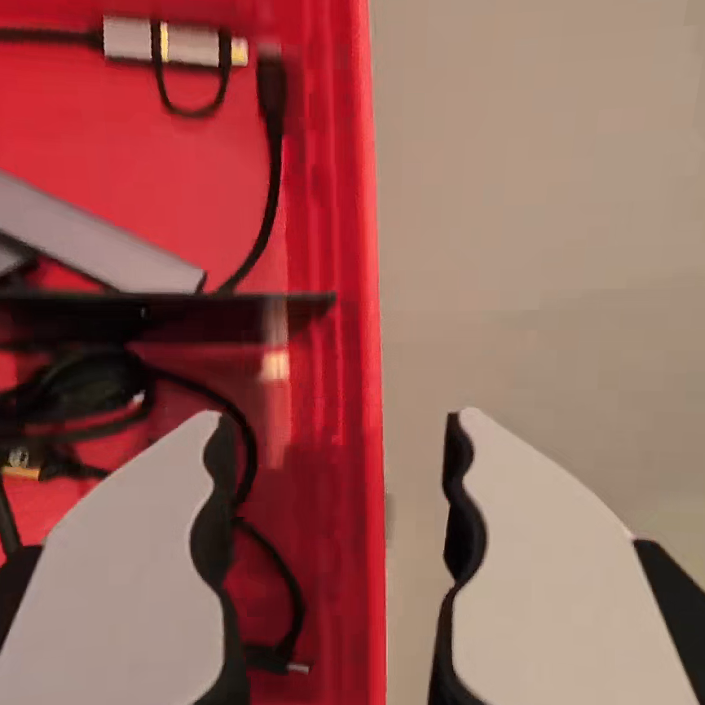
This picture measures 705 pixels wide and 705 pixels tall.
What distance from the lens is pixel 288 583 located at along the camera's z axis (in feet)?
0.811

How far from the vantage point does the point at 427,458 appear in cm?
28.5

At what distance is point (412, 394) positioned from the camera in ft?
0.950

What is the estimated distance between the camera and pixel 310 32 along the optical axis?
0.822 feet

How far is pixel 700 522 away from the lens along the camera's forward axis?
12.61 inches

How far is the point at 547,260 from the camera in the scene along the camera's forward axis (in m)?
0.313
